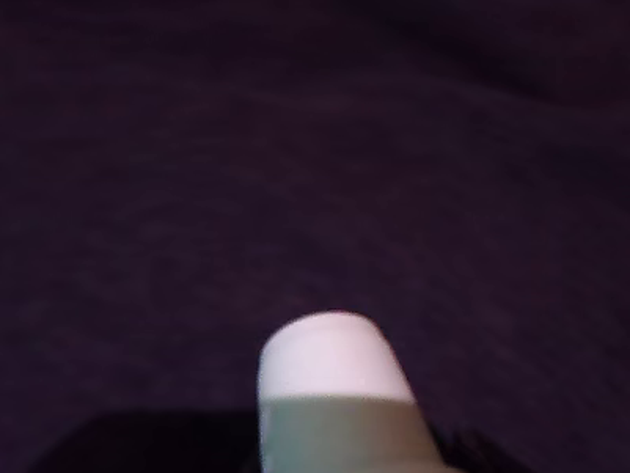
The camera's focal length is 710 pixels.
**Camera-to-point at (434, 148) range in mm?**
Looks like 172 millimeters.

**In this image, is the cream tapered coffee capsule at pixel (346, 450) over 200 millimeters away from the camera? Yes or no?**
no

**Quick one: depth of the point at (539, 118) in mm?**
Looks like 175 millimeters.

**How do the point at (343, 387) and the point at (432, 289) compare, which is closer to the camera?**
The point at (343, 387) is closer to the camera.

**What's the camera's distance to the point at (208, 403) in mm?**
Depth: 131 millimeters.

